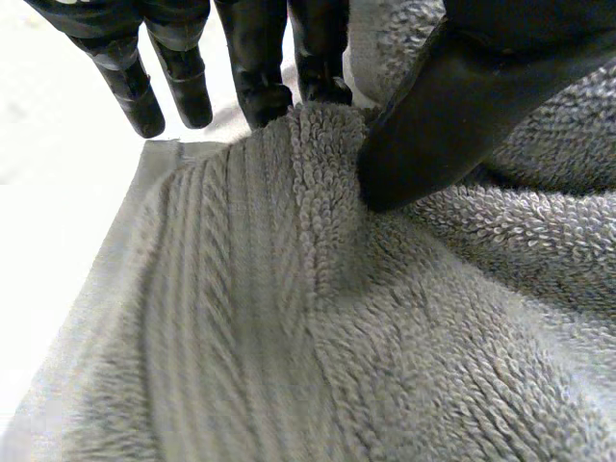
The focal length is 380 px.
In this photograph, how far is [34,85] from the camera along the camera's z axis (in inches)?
23.10

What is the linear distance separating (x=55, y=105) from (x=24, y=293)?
0.429 metres

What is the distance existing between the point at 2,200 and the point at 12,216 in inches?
3.09

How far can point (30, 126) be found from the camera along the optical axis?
58.2 centimetres

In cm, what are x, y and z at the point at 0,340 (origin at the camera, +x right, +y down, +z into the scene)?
(-22.8, 7.8, 27.7)

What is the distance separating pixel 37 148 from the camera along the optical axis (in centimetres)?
59.0

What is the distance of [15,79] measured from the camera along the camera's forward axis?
1.854 ft

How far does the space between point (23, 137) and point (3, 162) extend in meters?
0.050

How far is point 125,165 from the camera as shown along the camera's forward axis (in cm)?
47.6

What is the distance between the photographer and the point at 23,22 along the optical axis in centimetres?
57.5

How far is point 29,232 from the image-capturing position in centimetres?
40.8

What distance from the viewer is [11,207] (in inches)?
18.91

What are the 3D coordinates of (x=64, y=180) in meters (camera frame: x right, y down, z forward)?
(-0.324, -0.071, 0.496)

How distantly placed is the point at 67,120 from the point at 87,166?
190 mm

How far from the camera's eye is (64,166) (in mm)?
538

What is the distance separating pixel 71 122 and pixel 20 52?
0.115m

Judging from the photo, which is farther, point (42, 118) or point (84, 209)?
point (42, 118)

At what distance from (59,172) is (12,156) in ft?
0.349

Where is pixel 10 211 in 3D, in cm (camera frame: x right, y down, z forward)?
(-37.6, -2.9, 47.0)
